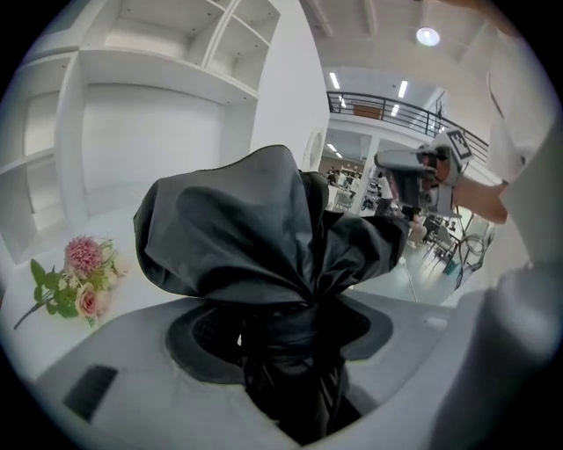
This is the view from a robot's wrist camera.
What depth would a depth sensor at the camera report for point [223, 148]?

~677 mm.

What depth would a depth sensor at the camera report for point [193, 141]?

~535 mm.

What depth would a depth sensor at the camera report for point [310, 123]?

~1488 mm.

